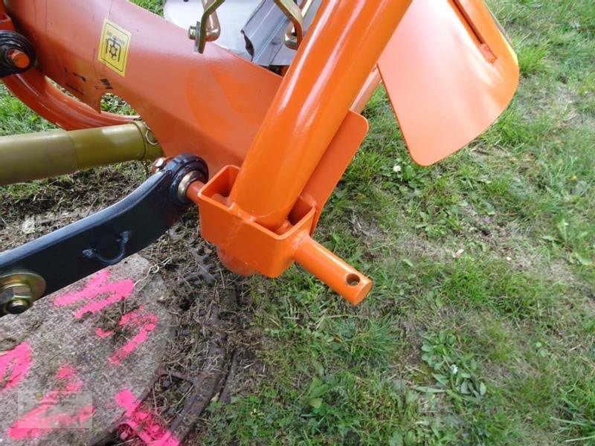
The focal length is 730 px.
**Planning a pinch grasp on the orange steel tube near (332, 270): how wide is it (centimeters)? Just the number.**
3.3

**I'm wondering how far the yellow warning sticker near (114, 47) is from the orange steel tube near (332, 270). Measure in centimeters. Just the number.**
46.7

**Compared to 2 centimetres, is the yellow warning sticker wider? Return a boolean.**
True

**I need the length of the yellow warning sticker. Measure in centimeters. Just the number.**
7.4

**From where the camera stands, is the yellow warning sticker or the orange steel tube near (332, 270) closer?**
orange steel tube

